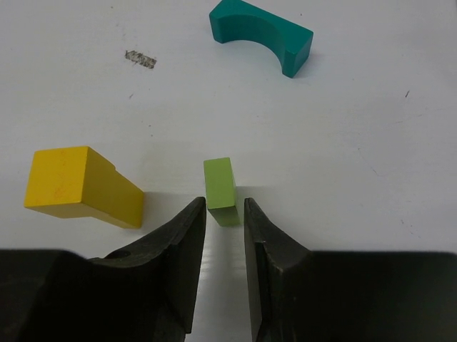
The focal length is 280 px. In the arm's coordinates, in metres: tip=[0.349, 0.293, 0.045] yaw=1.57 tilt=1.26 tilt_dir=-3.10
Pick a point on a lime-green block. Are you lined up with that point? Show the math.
Lime-green block: pixel (221, 189)
Where the gripper would land if lowered vertically: (223, 204)
Gap right in the picture ~ 0.002 m
Gap up in the picture ~ 0.002 m
Picture right, in the arm's axes = (cos(yaw), sin(yaw)) = (cos(1.57), sin(1.57)) = (0.001, 1.000)
Picture up, in the arm's axes = (-sin(yaw), cos(yaw)) = (-1.000, 0.001)
Move = gap right * picture right + gap up * picture up = 0.002 * (0.001, 1.000) + 0.002 * (-1.000, 0.001) = (-0.002, 0.002) m
Target = tip + move = (0.349, 0.293) + (-0.002, 0.002) = (0.347, 0.295) m
Length of the move = sqrt((-0.002)**2 + 0.002**2) = 0.003 m
Lined up (within 0.02 m)? 0.003 < 0.02, so yes
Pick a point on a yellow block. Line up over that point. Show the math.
Yellow block: pixel (73, 183)
Where the gripper would land if lowered vertically: (223, 204)
Gap right in the picture ~ -0.053 m
Gap up in the picture ~ -0.002 m
Picture right, in the arm's axes = (cos(yaw), sin(yaw)) = (cos(1.57), sin(1.57)) = (0.001, 1.000)
Picture up, in the arm's axes = (-sin(yaw), cos(yaw)) = (-1.000, 0.001)
Move = gap right * picture right + gap up * picture up = -0.053 * (0.001, 1.000) + (-0.002) * (-1.000, 0.001) = (0.002, -0.053) m
Target = tip + move = (0.349, 0.293) + (0.002, -0.053) = (0.351, 0.240) m
Length of the move = sqrt(0.002**2 + (-0.053)**2) = 0.053 m
Lined up before the move (within 0.02 m)? 0.053 >= 0.02, so no
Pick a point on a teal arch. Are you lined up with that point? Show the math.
Teal arch: pixel (237, 21)
Where the gripper would land if lowered vertically: (223, 204)
Gap right in the picture ~ 0.006 m
Gap up in the picture ~ 0.143 m
Picture right, in the arm's axes = (cos(yaw), sin(yaw)) = (cos(1.57), sin(1.57)) = (0.001, 1.000)
Picture up, in the arm's axes = (-sin(yaw), cos(yaw)) = (-1.000, 0.001)
Move = gap right * picture right + gap up * picture up = 0.006 * (0.001, 1.000) + 0.143 * (-1.000, 0.001) = (-0.143, 0.006) m
Target = tip + move = (0.349, 0.293) + (-0.143, 0.006) = (0.206, 0.299) m
Length of the move = sqrt((-0.143)**2 + 0.006**2) = 0.143 m
Lined up (within 0.02 m)? 0.143 >= 0.02, so no
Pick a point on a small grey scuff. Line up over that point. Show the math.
Small grey scuff: pixel (133, 56)
Where the gripper would land if lowered vertically: (223, 204)
Gap right in the picture ~ -0.082 m
Gap up in the picture ~ 0.133 m
Picture right, in the arm's axes = (cos(yaw), sin(yaw)) = (cos(1.57), sin(1.57)) = (0.001, 1.000)
Picture up, in the arm's axes = (-sin(yaw), cos(yaw)) = (-1.000, 0.001)
Move = gap right * picture right + gap up * picture up = -0.082 * (0.001, 1.000) + 0.133 * (-1.000, 0.001) = (-0.133, -0.082) m
Target = tip + move = (0.349, 0.293) + (-0.133, -0.082) = (0.216, 0.211) m
Length of the move = sqrt((-0.133)**2 + (-0.082)**2) = 0.156 m
Lined up before the move (within 0.02 m)? 0.156 >= 0.02, so no
